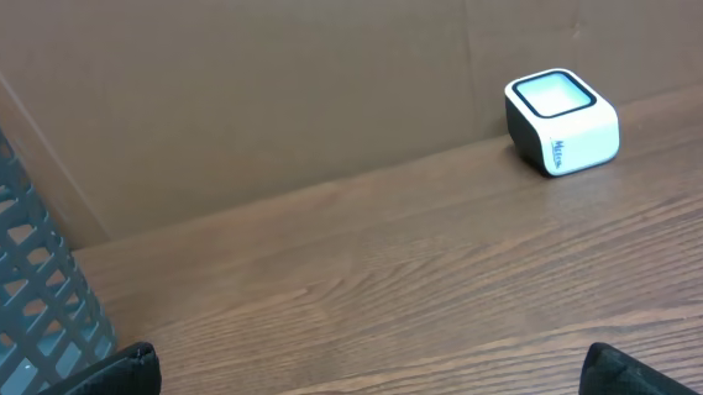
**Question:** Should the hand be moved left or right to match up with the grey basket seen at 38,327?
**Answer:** Left.

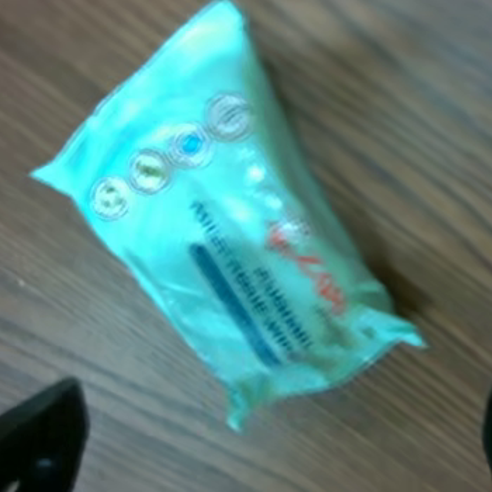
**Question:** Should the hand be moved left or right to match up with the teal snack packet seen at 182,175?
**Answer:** Left.

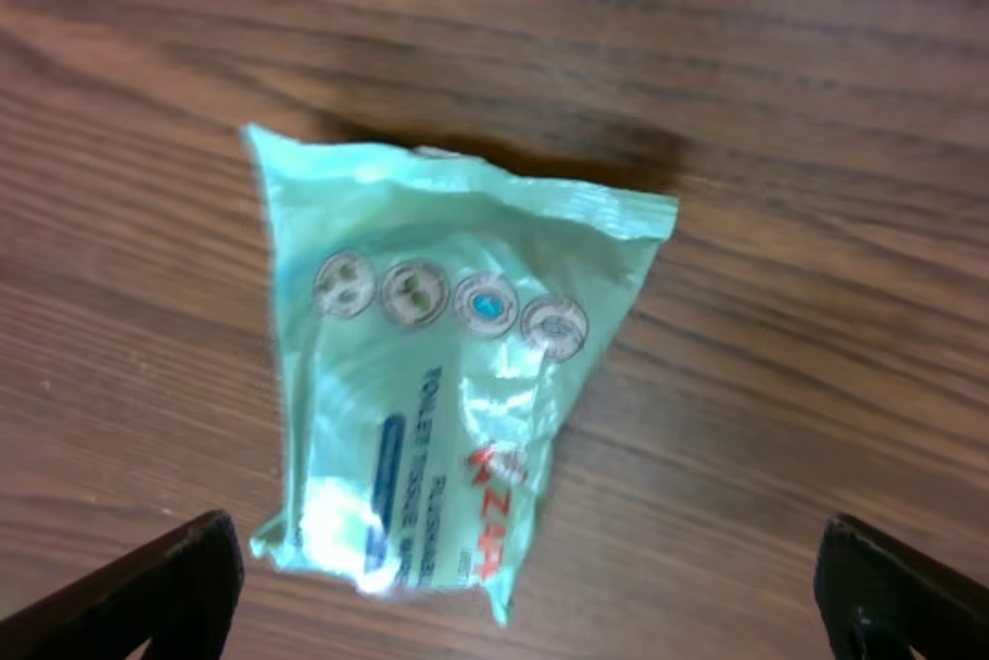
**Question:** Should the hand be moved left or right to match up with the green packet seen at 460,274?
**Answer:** Left.

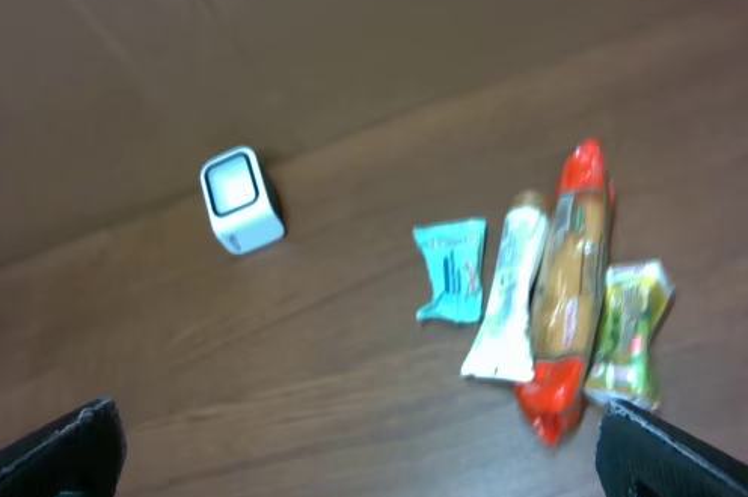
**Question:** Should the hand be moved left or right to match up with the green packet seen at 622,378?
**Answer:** Right.

